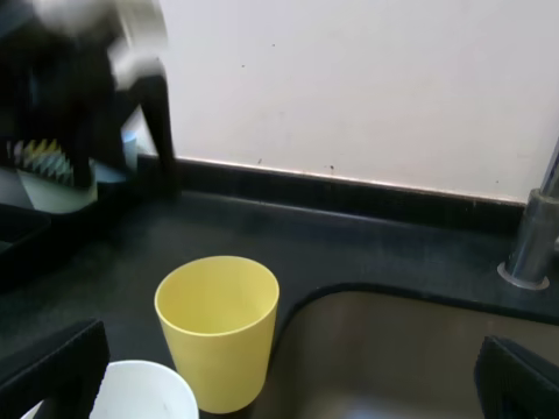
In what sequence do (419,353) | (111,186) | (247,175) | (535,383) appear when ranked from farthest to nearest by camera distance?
(247,175)
(111,186)
(419,353)
(535,383)

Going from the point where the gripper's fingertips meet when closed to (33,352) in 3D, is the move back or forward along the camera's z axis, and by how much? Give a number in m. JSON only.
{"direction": "back", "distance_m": 0.017}

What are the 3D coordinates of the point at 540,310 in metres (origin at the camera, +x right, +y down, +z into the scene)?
(0.242, 0.093, 0.342)

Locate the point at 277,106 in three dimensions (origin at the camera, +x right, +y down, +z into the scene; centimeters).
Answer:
(-0.2, -13.0, 48.4)

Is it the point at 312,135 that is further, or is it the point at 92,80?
the point at 312,135

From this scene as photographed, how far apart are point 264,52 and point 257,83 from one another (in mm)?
37

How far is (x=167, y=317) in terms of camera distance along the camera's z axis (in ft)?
0.786

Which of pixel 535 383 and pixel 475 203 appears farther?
pixel 475 203

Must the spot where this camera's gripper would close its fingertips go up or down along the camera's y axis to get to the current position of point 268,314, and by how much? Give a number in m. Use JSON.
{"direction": "down", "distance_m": 0.027}

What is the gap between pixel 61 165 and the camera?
0.191m

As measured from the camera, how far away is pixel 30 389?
0.233 ft

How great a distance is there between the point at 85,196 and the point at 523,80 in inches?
19.59

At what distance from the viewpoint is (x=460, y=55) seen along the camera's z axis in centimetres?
40.7

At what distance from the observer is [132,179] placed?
0.509 metres

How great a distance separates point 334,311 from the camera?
0.346m

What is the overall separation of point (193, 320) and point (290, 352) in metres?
0.088

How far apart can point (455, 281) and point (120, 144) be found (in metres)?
0.334

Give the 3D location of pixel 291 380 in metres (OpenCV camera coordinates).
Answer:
(0.009, 0.128, 0.283)

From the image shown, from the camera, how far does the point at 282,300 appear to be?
35.4 centimetres

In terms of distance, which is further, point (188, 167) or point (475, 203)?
point (188, 167)

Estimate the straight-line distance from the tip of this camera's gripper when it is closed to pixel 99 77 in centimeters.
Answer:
16.8

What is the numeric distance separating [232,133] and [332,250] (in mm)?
213

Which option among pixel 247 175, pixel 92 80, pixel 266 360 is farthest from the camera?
pixel 247 175

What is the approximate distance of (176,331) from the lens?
216 millimetres

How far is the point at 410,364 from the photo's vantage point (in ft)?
0.971

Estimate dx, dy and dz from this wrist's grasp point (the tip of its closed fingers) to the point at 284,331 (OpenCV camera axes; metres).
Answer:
(0.001, 0.068, 0.226)

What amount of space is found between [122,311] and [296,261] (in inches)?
6.91
